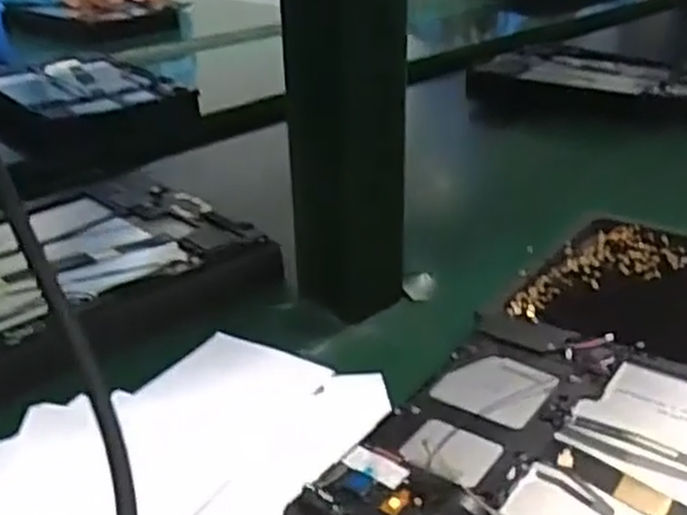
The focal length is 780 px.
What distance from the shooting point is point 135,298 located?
41.5 centimetres

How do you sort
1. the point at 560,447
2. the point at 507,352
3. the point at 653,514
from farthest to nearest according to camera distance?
the point at 507,352
the point at 560,447
the point at 653,514

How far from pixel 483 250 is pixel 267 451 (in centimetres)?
21.1

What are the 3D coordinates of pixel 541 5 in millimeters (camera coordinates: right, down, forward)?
(355, -452, 1401)

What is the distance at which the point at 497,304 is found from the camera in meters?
0.38

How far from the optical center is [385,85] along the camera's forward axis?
34.9cm

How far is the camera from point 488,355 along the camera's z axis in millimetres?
335

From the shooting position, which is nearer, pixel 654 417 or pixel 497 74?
pixel 654 417

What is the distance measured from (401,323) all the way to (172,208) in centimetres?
18.7

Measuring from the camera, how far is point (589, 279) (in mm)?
410

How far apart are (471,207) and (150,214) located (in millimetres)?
220

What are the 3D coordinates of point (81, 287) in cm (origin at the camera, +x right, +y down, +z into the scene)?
(-13.8, 1.6, 41.9)

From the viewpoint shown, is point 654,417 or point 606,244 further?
point 606,244

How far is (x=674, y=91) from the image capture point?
71.2 cm

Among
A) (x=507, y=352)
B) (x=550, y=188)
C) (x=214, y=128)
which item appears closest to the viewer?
(x=507, y=352)

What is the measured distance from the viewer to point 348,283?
38.6 cm

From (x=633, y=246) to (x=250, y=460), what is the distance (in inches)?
10.14

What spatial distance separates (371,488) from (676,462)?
109 mm

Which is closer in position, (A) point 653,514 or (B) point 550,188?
(A) point 653,514

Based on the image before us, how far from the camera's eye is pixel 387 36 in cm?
34.4

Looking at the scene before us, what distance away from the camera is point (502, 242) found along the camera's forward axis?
48.9 cm

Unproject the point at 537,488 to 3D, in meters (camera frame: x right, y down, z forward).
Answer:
(0.067, 0.080, 0.263)

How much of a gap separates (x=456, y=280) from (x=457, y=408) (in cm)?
13.9
